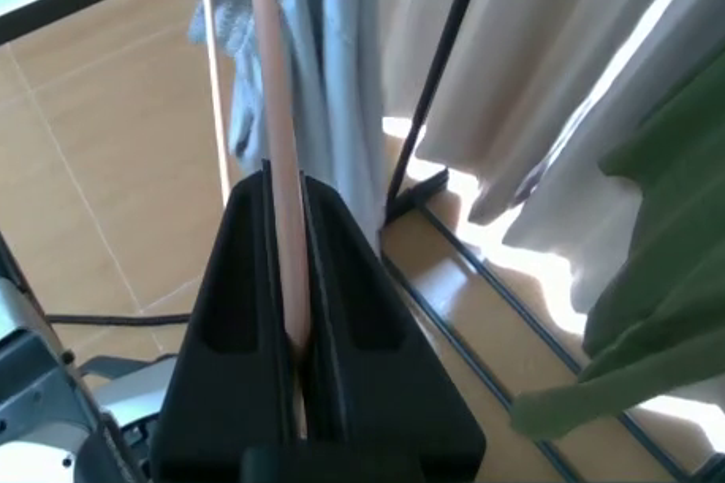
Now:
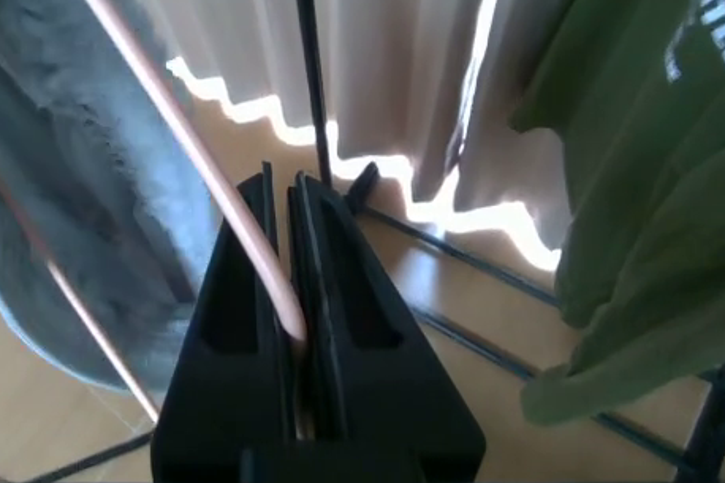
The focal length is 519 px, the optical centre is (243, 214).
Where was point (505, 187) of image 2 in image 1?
[559, 239]
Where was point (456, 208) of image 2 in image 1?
[505, 241]
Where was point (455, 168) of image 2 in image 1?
[521, 202]
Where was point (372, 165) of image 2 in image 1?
[445, 173]
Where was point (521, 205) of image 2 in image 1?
[566, 261]
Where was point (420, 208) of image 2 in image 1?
[471, 228]
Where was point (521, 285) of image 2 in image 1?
[538, 330]
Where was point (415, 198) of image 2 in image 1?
[470, 218]
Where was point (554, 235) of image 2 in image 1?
[586, 298]
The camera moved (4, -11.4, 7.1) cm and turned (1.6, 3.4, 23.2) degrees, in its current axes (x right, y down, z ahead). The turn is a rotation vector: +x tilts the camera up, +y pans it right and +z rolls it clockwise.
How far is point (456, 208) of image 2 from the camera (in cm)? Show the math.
Same point in image 1: (505, 241)
Lens distortion: small
Without the rotation = (505, 241) rotated by (-1.6, -3.4, -23.2) degrees = (461, 158)
Disparity in y = 158 - 208 = -50 px
Pixels from centre = 158 - 214 = -56 px
Depth = (focal length × move down - pixels from centre × move ahead) / disparity = (519 × (-11.4) - (-56) × 7.1) / (-50) = (-5916.6 - (-397.6)) / (-50) = -5519 / (-50) = 110.4 cm
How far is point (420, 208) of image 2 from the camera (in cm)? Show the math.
Same point in image 1: (471, 228)
Lens distortion: small
Without the rotation = (471, 228) rotated by (-1.6, -3.4, -23.2) degrees = (426, 159)
Disparity in y = 159 - 208 = -49 px
Pixels from centre = 159 - 214 = -55 px
Depth = (focal length × move down - pixels from centre × move ahead) / disparity = (519 × (-11.4) - (-55) × 7.1) / (-49) = (-5916.6 - (-390.5)) / (-49) = -5526.1 / (-49) = 112.8 cm
